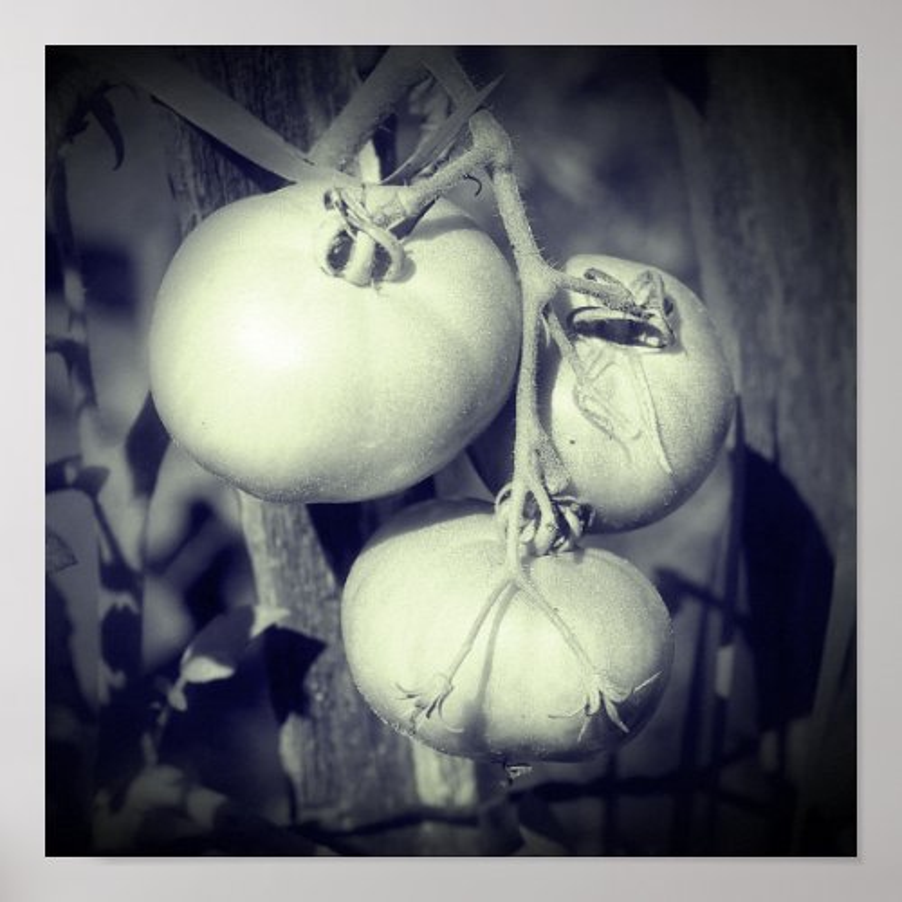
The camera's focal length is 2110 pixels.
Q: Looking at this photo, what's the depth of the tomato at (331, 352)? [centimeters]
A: Somewhere near 40.6 cm.
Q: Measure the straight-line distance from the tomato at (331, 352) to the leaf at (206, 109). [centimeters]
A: Approximately 9.2 cm.
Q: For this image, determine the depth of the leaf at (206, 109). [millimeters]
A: The depth is 471 mm.
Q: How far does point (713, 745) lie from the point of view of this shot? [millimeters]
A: Depth: 484 mm.
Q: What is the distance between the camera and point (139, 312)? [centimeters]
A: About 47.3 cm from the camera.
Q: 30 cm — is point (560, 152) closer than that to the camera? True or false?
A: False.
